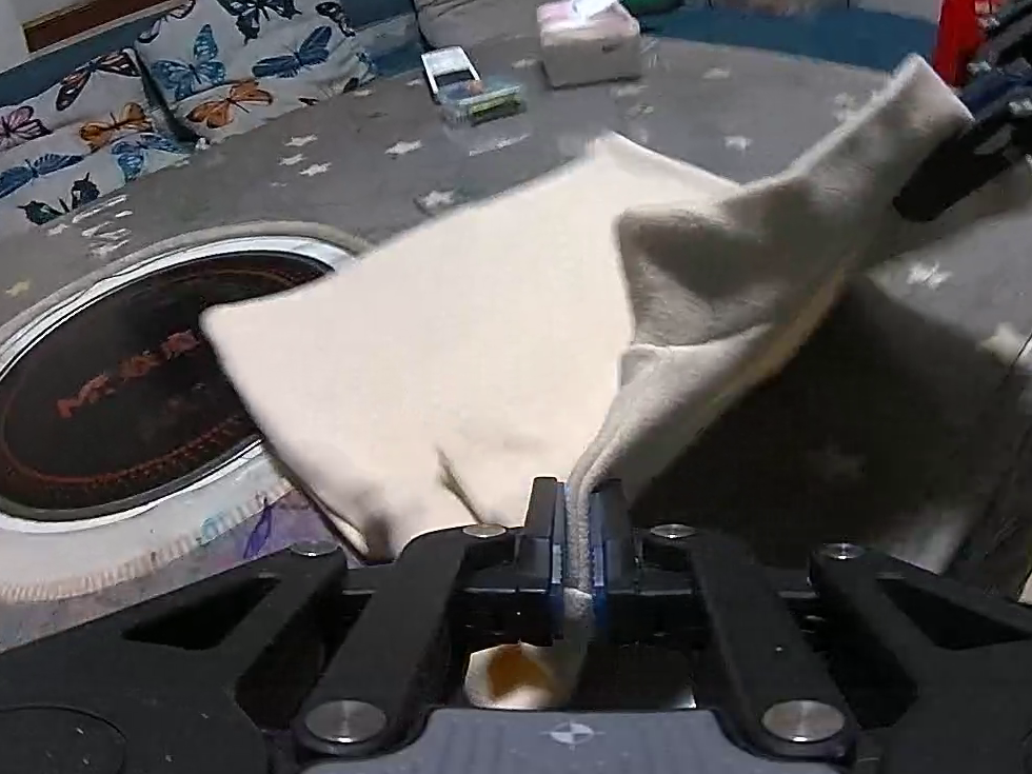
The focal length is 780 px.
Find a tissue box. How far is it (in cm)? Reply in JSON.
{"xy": [591, 48], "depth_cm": 64.5}
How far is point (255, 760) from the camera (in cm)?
5.0
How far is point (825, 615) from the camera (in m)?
0.09
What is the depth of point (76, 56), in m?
1.66
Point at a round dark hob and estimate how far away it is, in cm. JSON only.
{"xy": [117, 410], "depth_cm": 33.2}
